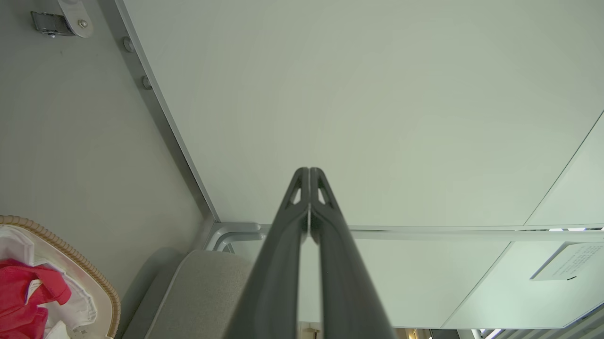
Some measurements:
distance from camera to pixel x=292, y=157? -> about 27.7 in
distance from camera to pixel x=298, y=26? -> about 19.1 in
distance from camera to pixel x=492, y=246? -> about 35.8 in
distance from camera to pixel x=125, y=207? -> about 22.6 in
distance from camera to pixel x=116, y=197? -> about 21.6 in
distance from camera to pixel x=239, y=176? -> about 30.1 in
